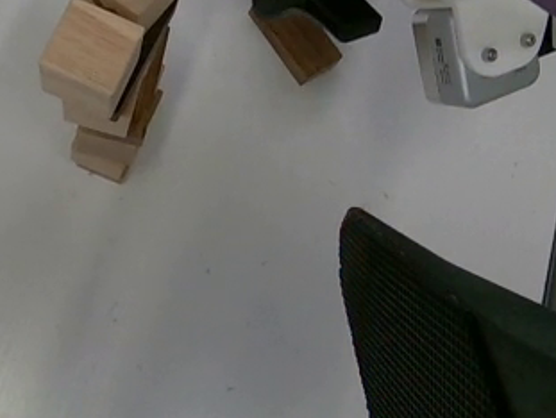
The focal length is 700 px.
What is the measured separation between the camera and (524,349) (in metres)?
0.083

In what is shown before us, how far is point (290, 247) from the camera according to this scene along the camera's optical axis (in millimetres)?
419

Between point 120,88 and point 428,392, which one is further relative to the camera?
point 120,88

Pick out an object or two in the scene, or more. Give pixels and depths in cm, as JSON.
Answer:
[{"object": "tower", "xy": [95, 58], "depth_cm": 24.1}]

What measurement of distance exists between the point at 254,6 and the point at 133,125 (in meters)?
0.134

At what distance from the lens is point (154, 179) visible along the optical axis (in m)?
0.404

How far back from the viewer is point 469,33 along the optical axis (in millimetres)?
274

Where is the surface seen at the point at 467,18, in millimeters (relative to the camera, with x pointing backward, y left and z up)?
(-272, -71, 72)

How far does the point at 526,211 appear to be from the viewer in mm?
469

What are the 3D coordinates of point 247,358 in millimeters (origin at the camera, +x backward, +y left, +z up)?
(-398, 18, -82)

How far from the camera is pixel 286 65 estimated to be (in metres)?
0.442

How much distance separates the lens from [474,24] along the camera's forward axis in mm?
274

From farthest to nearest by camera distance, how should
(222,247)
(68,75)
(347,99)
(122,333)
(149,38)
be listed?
(347,99), (222,247), (122,333), (149,38), (68,75)

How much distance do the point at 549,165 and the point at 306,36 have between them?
180mm

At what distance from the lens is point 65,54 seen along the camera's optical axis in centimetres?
23.9

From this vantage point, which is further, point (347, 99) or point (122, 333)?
point (347, 99)

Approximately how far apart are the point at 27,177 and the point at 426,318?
324 mm

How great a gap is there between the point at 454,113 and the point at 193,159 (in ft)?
0.577
